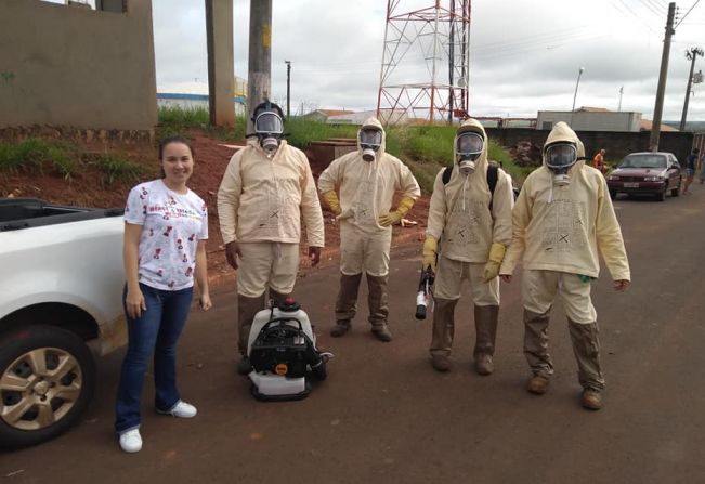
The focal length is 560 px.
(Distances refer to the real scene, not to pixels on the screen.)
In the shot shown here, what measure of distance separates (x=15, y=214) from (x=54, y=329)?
1143 millimetres

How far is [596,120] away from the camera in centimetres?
4531

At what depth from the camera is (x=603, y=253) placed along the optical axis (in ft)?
12.7

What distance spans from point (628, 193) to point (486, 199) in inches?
610

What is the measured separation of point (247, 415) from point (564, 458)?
1941 millimetres

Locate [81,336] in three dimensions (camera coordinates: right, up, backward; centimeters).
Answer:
(-167, -58, -348)

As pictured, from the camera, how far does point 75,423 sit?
3396 millimetres

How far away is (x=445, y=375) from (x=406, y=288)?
8.37ft

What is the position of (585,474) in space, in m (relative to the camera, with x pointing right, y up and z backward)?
(1.26, -1.26, -3.06)

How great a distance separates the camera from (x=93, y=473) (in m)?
2.97

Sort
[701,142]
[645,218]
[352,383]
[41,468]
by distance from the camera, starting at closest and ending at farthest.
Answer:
[41,468] < [352,383] < [645,218] < [701,142]

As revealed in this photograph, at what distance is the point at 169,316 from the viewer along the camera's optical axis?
3346 millimetres

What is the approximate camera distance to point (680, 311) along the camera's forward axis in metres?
6.00

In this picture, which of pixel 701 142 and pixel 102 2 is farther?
pixel 701 142

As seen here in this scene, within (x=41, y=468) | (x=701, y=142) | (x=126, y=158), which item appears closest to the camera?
(x=41, y=468)

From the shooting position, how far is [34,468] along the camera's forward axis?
299cm

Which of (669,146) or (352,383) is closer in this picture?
(352,383)

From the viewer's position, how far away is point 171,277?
320 centimetres

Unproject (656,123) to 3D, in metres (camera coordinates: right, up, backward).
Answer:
(13.65, 5.30, -25.33)

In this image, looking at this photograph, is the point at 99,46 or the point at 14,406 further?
the point at 99,46

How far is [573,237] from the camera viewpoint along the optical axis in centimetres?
380

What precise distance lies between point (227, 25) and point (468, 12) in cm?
2010

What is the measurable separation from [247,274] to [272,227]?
41 cm
